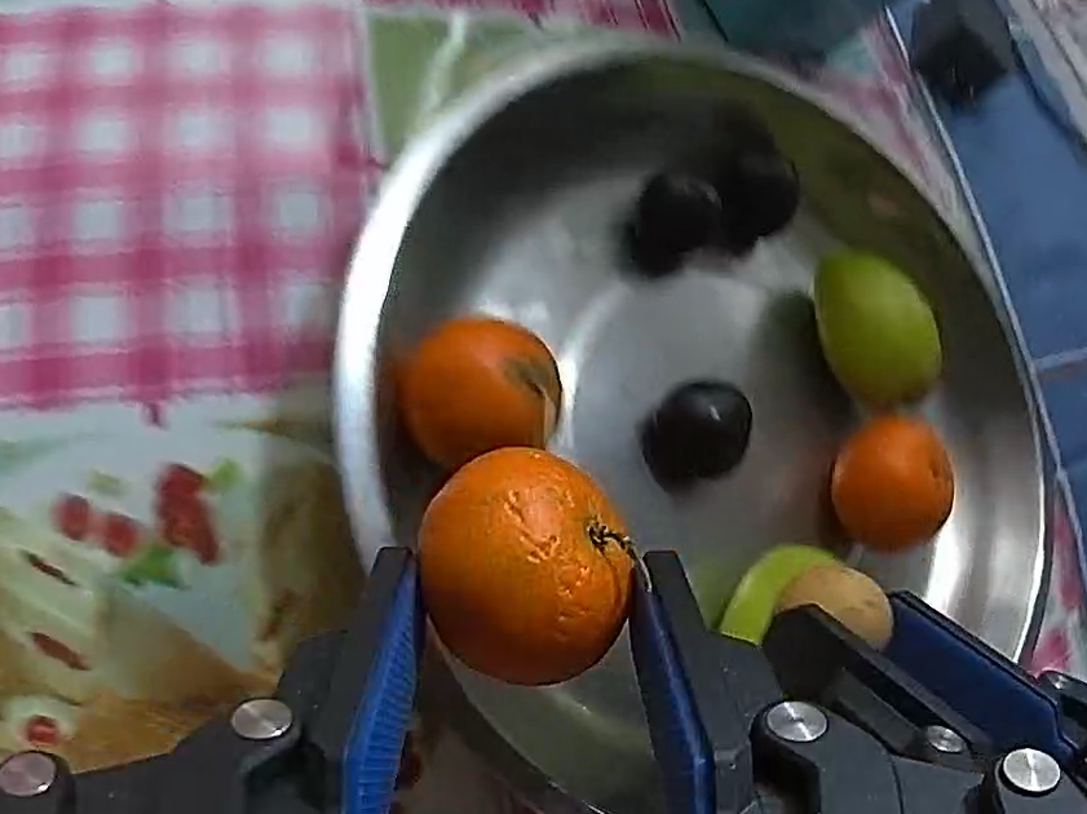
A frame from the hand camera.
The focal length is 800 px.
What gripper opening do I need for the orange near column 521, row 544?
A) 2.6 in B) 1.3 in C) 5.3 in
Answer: B
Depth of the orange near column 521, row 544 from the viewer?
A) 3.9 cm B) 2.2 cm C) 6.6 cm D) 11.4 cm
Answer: D
